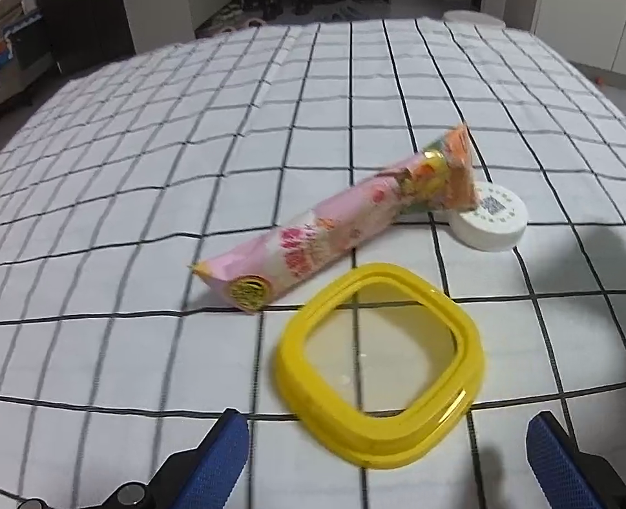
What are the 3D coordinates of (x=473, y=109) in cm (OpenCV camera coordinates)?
(11.3, -11.1, 26.4)

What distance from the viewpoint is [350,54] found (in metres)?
0.357

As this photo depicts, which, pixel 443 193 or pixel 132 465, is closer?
pixel 132 465

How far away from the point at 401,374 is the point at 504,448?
4.7cm

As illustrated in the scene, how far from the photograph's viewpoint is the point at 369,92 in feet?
0.955

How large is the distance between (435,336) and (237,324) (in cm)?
8.1

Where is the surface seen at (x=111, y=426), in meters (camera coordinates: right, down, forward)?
(-0.086, 0.065, 0.137)

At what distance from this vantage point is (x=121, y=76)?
16.99 inches

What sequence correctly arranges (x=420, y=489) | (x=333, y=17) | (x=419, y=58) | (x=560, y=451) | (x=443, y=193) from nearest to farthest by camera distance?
(x=560, y=451) < (x=420, y=489) < (x=443, y=193) < (x=419, y=58) < (x=333, y=17)

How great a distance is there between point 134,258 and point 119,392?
0.076m

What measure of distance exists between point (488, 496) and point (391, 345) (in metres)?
0.067

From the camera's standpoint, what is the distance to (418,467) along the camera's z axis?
11.4 cm

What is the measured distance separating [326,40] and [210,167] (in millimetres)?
247

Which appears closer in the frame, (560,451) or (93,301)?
(560,451)

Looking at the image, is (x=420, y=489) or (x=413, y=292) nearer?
(x=420, y=489)

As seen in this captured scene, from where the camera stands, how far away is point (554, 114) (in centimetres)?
25.9

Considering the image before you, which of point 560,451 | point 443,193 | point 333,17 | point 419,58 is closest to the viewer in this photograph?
point 560,451

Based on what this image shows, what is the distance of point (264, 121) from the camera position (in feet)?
0.900

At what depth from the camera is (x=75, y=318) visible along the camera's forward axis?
177 mm

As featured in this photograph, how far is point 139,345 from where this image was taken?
161mm

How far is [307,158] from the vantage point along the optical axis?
0.234 metres

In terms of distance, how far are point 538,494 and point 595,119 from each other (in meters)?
0.298

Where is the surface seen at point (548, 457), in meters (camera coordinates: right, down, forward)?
(0.059, 0.051, 0.078)
